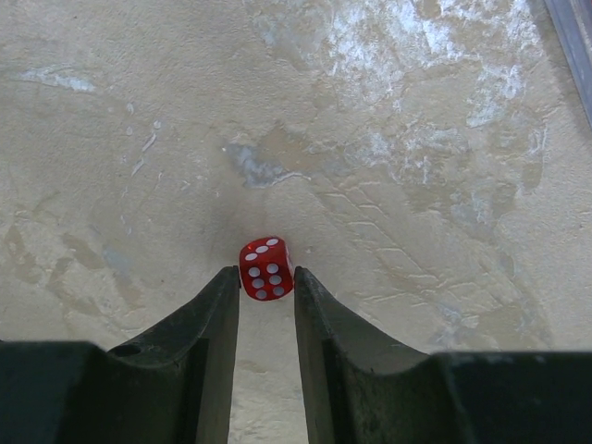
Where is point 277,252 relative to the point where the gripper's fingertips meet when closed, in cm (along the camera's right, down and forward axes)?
(0.5, -1.7, 0.0)

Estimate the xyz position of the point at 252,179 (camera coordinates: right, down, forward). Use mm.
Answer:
(-16, -15, 145)

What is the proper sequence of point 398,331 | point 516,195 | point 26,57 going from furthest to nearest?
point 398,331 > point 516,195 > point 26,57

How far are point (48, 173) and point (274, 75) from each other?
88 millimetres

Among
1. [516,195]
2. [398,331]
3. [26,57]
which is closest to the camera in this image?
[26,57]

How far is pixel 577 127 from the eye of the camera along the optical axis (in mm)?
142

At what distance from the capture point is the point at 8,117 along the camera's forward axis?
130 mm

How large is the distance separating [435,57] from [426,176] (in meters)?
0.040

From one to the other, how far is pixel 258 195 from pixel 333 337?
2.99 inches

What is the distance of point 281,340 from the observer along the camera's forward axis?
0.582 feet

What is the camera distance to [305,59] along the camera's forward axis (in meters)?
0.128

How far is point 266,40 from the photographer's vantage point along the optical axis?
12.5cm

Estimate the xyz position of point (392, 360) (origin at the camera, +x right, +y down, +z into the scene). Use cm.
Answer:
(1.6, 2.3, 6.8)

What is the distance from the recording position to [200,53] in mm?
125

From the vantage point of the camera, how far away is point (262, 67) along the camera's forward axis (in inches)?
5.06

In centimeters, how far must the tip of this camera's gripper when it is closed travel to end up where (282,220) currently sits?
3.0

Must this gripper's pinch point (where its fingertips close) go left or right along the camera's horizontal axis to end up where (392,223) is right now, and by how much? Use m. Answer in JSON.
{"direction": "right", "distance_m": 0.048}

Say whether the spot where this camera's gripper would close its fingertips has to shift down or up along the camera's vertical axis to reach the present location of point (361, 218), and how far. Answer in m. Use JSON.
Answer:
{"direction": "up", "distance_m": 0.029}

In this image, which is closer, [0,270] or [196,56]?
[196,56]

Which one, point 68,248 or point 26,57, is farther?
point 68,248

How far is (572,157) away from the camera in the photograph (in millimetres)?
147

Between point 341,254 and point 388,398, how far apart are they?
0.379 ft

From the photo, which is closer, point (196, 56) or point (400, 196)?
point (196, 56)

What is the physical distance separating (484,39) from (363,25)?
1.49 inches

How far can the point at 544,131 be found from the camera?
0.142 m

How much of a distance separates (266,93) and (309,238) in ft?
0.183

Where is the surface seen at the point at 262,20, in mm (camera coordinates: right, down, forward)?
(-10, -61, 123)
